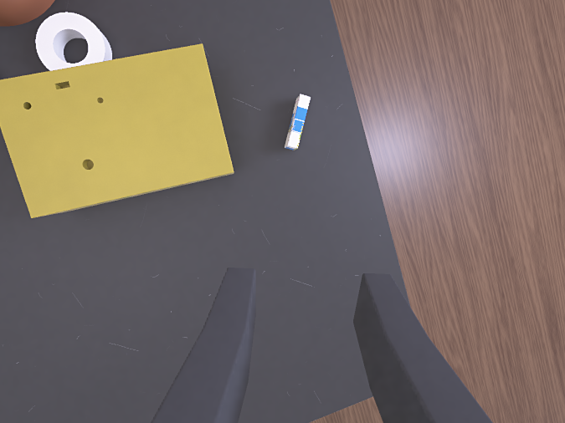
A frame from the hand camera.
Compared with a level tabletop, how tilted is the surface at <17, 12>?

approximately 82 degrees

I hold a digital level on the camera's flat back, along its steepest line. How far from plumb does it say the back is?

approximately 79 degrees

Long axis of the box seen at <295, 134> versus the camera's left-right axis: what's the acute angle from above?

approximately 76 degrees

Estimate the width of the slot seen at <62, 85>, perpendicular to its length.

approximately 5 millimetres

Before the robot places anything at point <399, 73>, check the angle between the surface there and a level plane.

approximately 0 degrees

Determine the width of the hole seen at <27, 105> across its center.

approximately 6 millimetres

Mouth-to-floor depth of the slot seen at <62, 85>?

approximately 9 millimetres

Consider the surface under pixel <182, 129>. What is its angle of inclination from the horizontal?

approximately 0 degrees

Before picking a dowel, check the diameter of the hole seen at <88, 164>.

approximately 9 millimetres

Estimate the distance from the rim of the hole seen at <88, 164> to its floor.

approximately 9 millimetres

